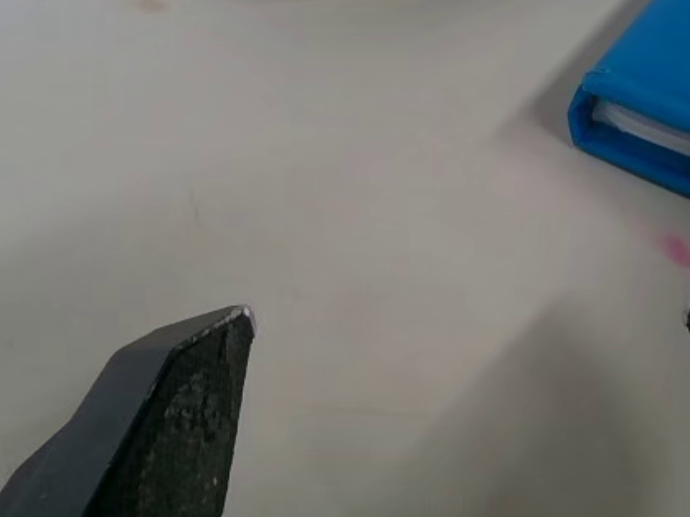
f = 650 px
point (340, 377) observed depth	0.12 m
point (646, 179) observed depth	0.16 m
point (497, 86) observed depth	0.18 m
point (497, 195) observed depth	0.16 m
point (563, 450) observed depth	0.12 m
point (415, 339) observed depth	0.13 m
